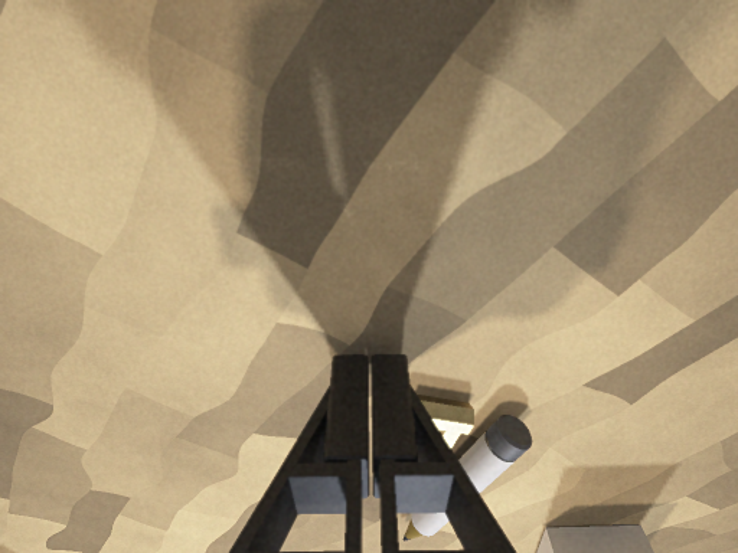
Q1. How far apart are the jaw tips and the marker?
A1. I'd put it at 2.1 inches.

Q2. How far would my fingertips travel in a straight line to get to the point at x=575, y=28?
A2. It measures 3.6 inches.

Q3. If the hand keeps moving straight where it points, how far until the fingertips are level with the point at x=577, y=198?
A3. I'd say 0.2 inches.

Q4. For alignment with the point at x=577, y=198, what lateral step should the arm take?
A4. My estimate is 1.8 inches to the right.

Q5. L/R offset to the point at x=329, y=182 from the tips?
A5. Around 0.3 inches to the left.

